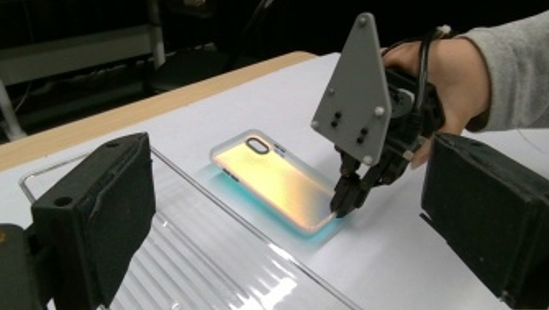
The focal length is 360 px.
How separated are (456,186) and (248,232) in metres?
0.262

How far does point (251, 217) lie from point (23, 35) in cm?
182.7

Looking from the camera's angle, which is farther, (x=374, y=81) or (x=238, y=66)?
(x=238, y=66)

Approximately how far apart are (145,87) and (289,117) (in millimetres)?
769

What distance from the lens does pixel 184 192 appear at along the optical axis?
1.229 feet

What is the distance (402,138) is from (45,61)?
1681 mm

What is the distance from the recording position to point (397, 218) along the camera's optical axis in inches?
14.21

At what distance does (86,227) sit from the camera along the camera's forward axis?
0.222ft

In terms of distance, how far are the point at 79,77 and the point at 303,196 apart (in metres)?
2.094

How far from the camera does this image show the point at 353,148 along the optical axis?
235 mm

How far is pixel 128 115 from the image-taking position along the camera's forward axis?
52.5 centimetres

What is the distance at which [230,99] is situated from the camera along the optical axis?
21.91 inches

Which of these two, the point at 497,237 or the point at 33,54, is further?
the point at 33,54

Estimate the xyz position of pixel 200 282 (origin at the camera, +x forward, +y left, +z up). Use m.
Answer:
(0.286, 0.060, -0.103)

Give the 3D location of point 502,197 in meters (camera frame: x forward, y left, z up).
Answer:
(0.076, -0.048, -0.009)

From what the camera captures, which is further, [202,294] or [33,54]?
[33,54]

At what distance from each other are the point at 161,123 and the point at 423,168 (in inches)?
13.62

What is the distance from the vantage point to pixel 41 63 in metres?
1.474

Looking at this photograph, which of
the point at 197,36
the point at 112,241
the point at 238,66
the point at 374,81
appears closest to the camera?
the point at 112,241

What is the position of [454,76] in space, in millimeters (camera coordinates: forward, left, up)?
(265, -134, 58)

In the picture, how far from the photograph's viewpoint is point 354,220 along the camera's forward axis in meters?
0.356

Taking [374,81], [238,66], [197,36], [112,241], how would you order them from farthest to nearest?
[197,36] → [238,66] → [374,81] → [112,241]

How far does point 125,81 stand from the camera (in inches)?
82.59
